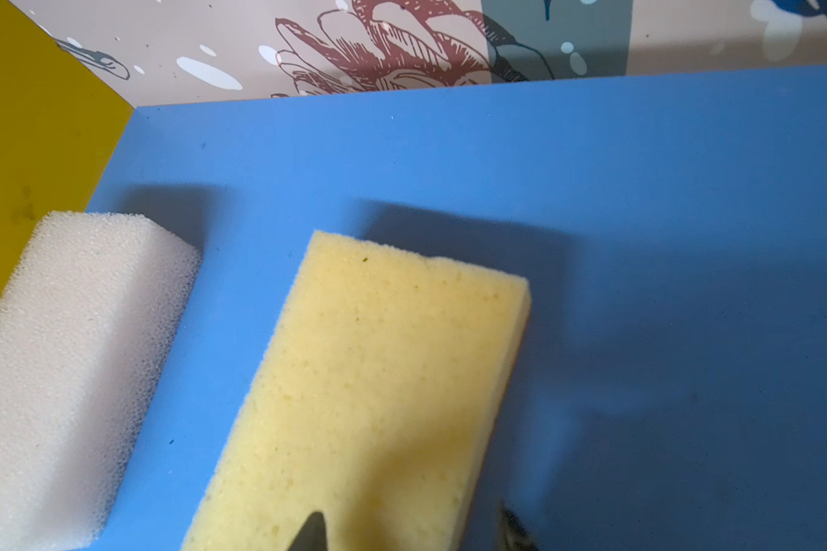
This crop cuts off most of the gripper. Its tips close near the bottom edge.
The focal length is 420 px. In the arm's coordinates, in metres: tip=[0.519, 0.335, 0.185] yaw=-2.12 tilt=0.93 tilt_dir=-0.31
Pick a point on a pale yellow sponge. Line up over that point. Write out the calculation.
Pale yellow sponge: at (363, 390)
Where the gripper would land: (406, 530)
Error right in the image ≈ -0.011 m
Error up in the image ≈ 0.030 m
Image right, in the arm's axes = (cos(yaw), sin(yaw)) = (cos(-2.12), sin(-2.12)) = (-0.522, -0.853)
Image up, in the arm's axes = (-sin(yaw), cos(yaw)) = (0.853, -0.522)
Move = error right * image right + error up * image up = -0.011 * (-0.522, -0.853) + 0.030 * (0.853, -0.522) = (0.031, -0.006) m
New position = tip + move = (0.519, 0.335) + (0.031, -0.006) = (0.550, 0.329) m
Length of the move = sqrt(0.031^2 + (-0.006)^2) = 0.032 m
Lined up already (within 0.02 m)? 0.032 >= 0.02, so no
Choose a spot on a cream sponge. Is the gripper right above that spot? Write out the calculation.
Cream sponge: at (55, 377)
Where the gripper would land: (406, 530)
Error right in the image ≈ -0.129 m
Error up in the image ≈ 0.042 m
Image right, in the arm's axes = (cos(yaw), sin(yaw)) = (cos(-2.12), sin(-2.12)) = (-0.522, -0.853)
Image up, in the arm's axes = (-sin(yaw), cos(yaw)) = (0.853, -0.522)
Move = error right * image right + error up * image up = -0.129 * (-0.522, -0.853) + 0.042 * (0.853, -0.522) = (0.103, 0.088) m
New position = tip + move = (0.519, 0.335) + (0.103, 0.088) = (0.622, 0.423) m
Length of the move = sqrt(0.103^2 + 0.088^2) = 0.135 m
Lined up (within 0.02 m)? 0.135 >= 0.02, so no
